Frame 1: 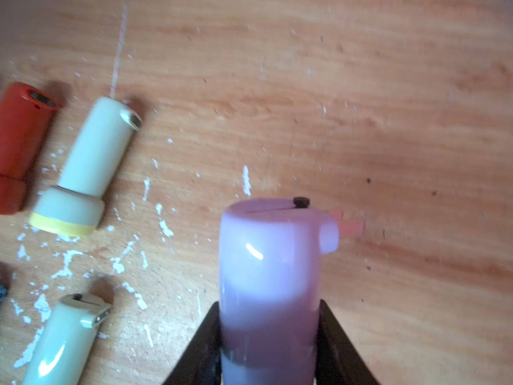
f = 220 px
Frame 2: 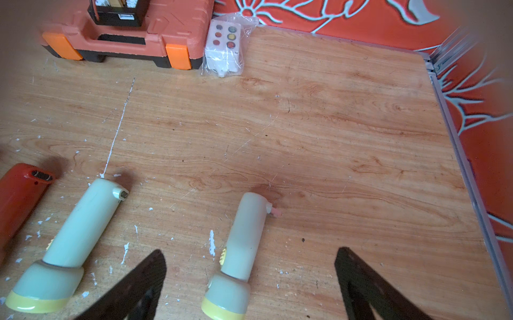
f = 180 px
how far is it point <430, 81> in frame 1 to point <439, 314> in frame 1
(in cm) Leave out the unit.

20.8

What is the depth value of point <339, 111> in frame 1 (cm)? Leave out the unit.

22.1

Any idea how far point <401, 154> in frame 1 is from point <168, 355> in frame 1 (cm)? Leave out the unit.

28.0

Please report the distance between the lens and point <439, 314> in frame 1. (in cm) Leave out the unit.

18.3

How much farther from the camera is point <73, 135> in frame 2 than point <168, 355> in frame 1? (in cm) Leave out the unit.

6.4

